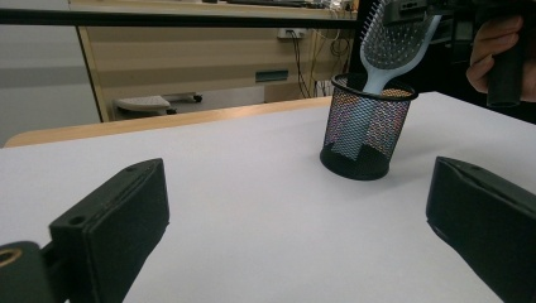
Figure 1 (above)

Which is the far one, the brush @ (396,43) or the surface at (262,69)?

the surface at (262,69)

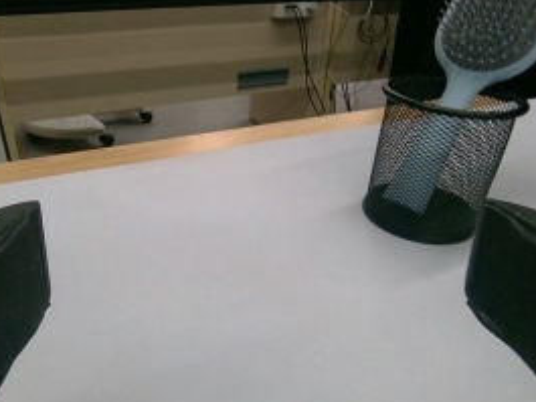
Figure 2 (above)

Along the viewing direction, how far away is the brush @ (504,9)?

295 millimetres

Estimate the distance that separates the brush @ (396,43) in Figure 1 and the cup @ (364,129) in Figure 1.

91 millimetres

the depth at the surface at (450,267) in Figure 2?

304 millimetres

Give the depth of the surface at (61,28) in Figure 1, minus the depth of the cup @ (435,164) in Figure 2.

741 millimetres

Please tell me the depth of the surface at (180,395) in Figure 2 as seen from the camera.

200 millimetres

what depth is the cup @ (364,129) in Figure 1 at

278 millimetres

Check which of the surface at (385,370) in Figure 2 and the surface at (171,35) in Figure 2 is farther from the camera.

the surface at (171,35) in Figure 2

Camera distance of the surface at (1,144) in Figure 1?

1116 millimetres

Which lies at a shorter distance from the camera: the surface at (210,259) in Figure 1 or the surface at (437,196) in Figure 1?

the surface at (437,196) in Figure 1

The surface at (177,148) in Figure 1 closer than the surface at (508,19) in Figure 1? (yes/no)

no

